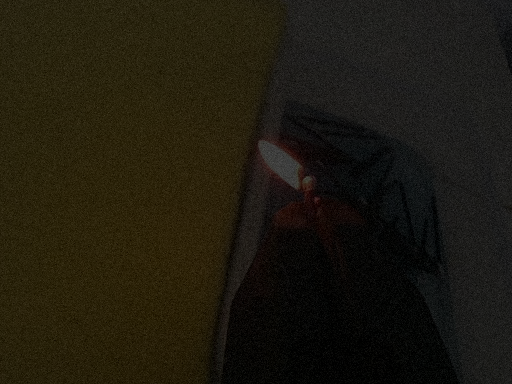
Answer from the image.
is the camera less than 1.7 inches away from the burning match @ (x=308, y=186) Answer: no
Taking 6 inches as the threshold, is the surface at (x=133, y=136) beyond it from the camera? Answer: yes
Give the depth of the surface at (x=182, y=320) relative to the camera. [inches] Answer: Its depth is about 7.0 inches.
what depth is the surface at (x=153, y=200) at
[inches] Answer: About 7.9 inches from the camera.
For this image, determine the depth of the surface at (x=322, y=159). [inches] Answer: 9.9 inches from the camera.
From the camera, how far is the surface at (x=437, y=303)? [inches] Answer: It's 8.9 inches away.
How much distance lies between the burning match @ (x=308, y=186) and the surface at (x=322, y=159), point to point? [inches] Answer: Best guess: 5.8 inches.
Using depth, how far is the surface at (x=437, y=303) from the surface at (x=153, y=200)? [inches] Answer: 6.7 inches
